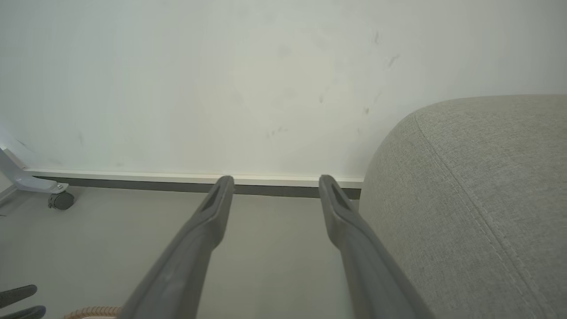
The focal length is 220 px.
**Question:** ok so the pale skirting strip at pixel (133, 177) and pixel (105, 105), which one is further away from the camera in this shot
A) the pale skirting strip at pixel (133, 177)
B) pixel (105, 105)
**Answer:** A

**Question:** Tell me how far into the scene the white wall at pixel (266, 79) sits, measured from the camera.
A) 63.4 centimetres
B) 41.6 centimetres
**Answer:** B

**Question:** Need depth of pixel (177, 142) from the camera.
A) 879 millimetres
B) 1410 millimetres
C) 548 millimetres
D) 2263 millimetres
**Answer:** C

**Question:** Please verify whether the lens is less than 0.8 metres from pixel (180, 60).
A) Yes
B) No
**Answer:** A

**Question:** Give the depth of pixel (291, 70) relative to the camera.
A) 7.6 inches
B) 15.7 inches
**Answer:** B

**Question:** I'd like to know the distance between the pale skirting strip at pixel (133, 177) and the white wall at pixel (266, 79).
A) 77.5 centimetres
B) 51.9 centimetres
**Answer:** B

